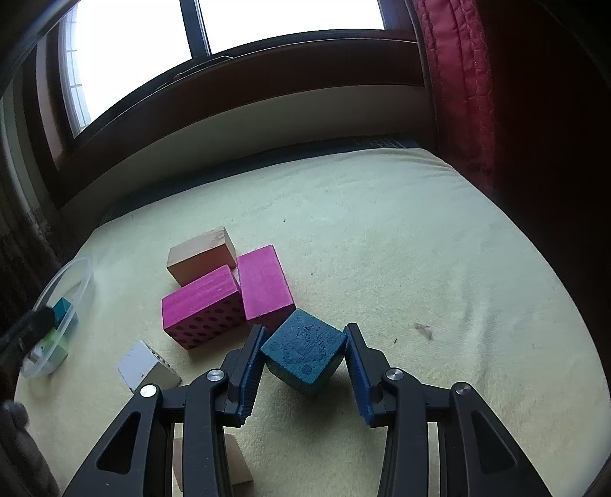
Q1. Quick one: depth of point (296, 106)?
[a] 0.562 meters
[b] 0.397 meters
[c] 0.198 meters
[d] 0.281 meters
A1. [b]

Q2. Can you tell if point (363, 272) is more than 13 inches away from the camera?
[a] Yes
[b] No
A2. [b]

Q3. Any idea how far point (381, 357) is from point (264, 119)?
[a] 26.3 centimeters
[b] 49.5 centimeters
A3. [b]

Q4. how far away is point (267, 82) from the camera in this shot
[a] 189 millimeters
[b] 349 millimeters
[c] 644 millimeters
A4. [b]

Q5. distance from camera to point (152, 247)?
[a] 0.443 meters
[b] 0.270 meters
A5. [b]

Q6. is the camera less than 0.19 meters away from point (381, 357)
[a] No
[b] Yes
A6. [b]

